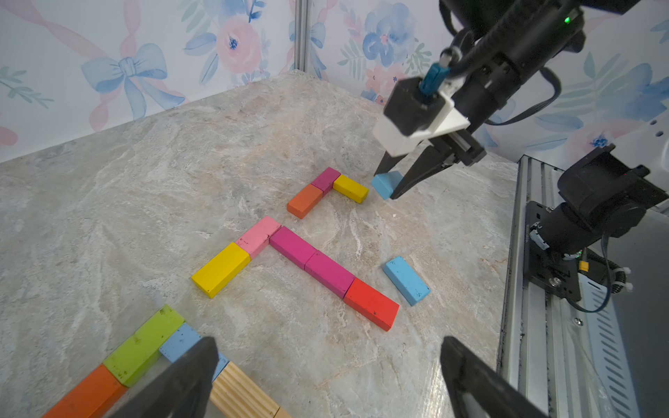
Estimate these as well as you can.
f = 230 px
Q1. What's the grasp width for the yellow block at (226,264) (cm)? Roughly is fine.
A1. 3

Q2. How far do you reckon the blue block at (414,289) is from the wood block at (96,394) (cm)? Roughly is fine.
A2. 32

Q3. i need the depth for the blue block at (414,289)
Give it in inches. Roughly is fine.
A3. 12

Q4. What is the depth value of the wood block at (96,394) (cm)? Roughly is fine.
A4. 19

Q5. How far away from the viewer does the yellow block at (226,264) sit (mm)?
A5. 282

